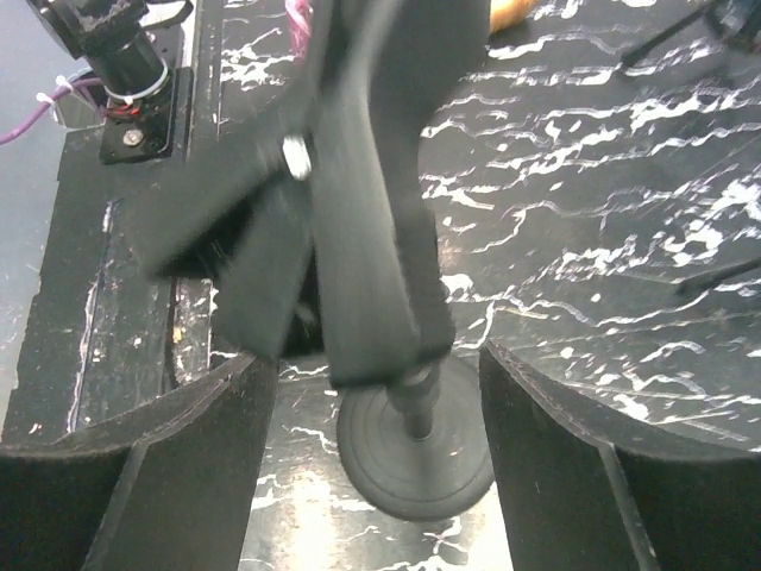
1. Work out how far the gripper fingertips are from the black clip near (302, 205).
9.2cm.
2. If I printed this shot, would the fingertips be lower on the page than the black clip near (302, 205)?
Yes.
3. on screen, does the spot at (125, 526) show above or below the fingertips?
Below.
